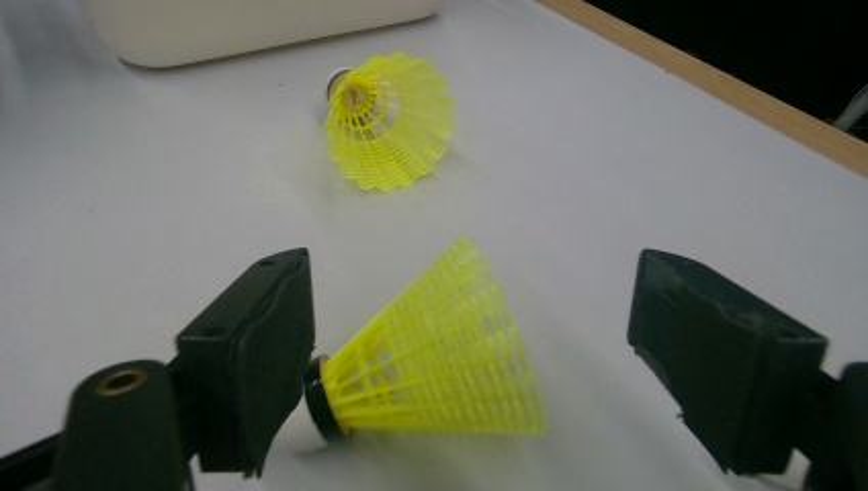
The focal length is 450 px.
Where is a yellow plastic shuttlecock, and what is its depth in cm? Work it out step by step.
Pixel: (389, 101)
Endpoints: (381, 55), (396, 187)
Apparent size = sqrt((396 - 381)**2 + (187 - 55)**2) = 133 px
Real size ~ 6.2 cm
Distance = focal length * real size / apparent size = 450 * 6.2 / 133 = 21.0 cm
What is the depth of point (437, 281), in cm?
13.3
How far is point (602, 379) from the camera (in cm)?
16.9
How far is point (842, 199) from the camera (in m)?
0.26
